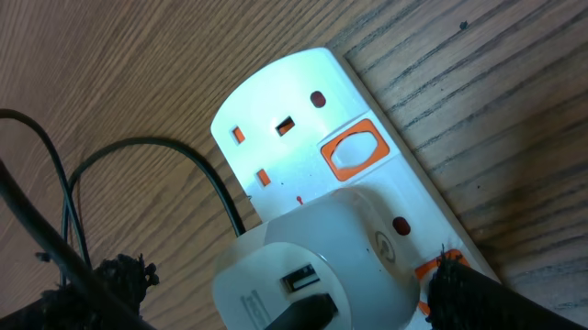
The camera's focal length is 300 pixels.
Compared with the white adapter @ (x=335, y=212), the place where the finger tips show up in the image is lower.
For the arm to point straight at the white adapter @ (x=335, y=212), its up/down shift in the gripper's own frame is 2cm up.
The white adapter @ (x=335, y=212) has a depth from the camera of 8cm.
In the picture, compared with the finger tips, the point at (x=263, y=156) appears higher.
